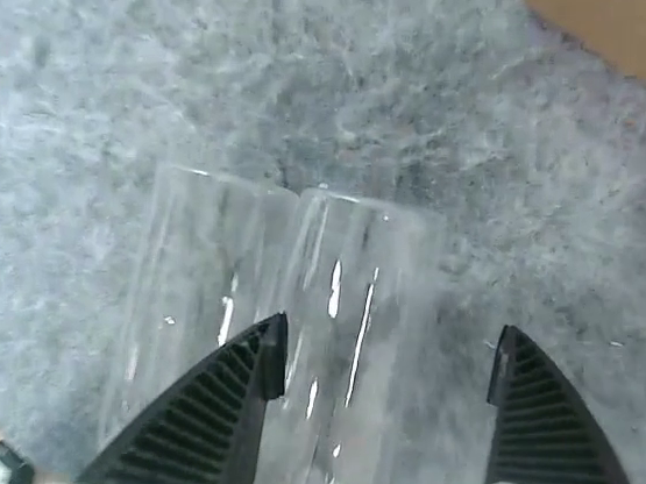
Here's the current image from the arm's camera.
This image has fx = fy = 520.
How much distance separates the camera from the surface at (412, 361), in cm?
17 centimetres.
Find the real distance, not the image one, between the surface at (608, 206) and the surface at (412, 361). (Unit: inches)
3 inches.
